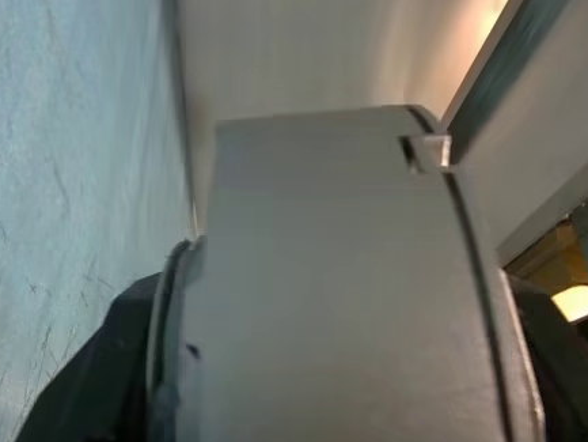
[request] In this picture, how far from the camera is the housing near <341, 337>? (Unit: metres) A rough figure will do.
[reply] Roughly 0.06 m.
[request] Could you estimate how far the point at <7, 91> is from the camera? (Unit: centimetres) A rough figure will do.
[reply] Roughly 17 cm.
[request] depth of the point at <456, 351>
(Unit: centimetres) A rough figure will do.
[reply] Roughly 6 cm.
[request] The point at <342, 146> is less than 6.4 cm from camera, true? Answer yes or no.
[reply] No.
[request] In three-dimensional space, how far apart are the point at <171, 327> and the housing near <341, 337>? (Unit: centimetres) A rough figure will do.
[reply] Roughly 2 cm.
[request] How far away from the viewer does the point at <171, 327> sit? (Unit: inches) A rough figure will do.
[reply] Roughly 3 in.
